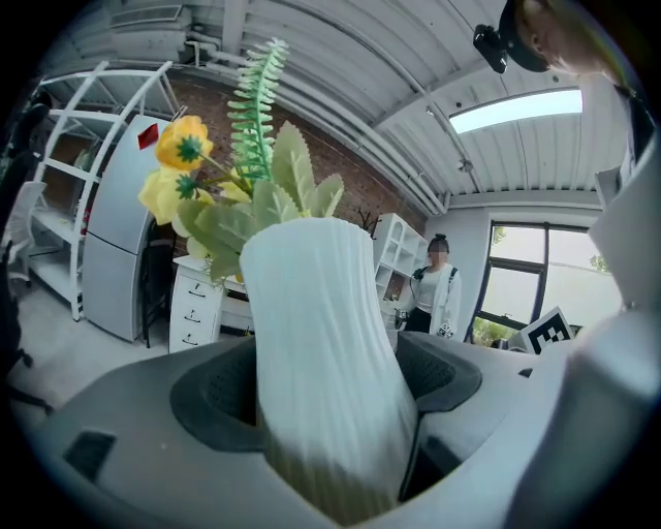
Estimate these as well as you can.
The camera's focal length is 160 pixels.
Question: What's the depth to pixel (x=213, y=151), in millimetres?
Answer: 1110

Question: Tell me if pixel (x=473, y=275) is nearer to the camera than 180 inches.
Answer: Yep.

